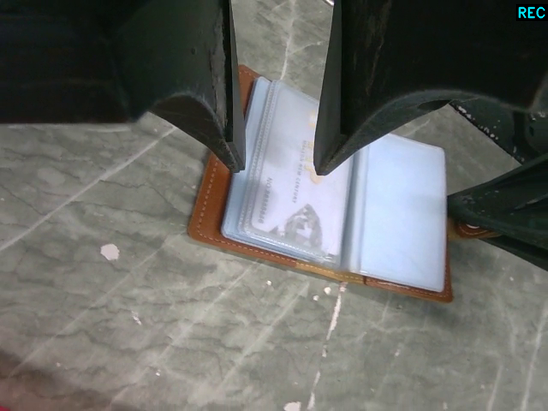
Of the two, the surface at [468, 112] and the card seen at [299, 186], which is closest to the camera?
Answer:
The card seen at [299, 186] is nearer.
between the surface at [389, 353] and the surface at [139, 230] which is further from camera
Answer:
Looks like the surface at [389, 353].
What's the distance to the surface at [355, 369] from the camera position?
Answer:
That's 18.0 cm.
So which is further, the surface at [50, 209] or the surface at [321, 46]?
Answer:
The surface at [321, 46], I'd say.
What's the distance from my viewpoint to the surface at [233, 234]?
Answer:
Roughly 16.2 cm.
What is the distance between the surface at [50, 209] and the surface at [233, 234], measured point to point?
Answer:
I'd say 7.8 cm.
